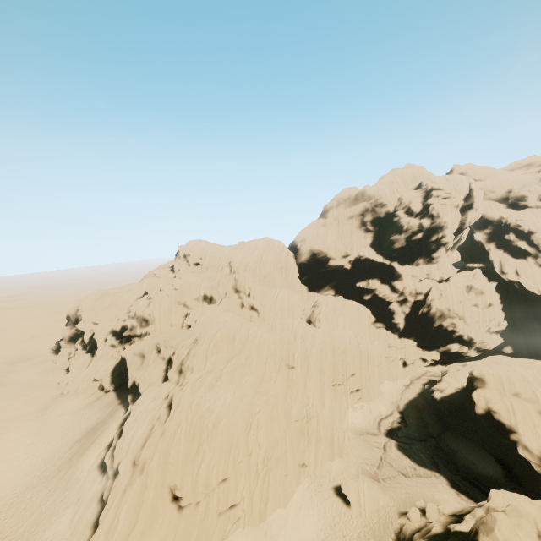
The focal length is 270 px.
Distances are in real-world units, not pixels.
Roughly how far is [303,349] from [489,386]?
22.6 metres

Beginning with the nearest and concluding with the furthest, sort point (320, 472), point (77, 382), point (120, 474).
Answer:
point (120, 474)
point (320, 472)
point (77, 382)

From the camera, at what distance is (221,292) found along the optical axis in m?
55.3

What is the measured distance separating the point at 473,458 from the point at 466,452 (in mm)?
875

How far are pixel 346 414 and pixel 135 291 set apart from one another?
6004 cm

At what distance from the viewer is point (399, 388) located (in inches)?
1897

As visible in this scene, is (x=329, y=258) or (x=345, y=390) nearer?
(x=345, y=390)

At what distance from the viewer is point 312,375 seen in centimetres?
3897

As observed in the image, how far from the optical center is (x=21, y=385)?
51.4m

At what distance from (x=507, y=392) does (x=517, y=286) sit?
37840 mm

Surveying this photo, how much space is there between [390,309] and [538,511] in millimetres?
43257

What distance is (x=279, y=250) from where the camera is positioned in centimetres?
6925

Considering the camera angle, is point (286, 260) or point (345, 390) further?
point (286, 260)

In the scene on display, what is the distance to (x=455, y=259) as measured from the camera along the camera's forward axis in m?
68.2

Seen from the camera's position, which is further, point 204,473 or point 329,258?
point 329,258

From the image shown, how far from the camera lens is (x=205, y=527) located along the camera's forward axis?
23.4 meters

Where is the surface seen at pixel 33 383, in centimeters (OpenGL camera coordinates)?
(-4635, -2206, -5288)

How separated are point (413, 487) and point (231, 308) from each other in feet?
123

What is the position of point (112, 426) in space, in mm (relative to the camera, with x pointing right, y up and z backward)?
(-20453, -20234, -35094)

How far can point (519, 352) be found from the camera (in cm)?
5369

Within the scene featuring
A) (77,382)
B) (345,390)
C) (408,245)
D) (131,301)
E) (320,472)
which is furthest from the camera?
(131,301)

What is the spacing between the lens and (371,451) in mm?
34750

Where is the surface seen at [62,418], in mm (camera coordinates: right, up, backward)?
(-31071, -22085, -40500)
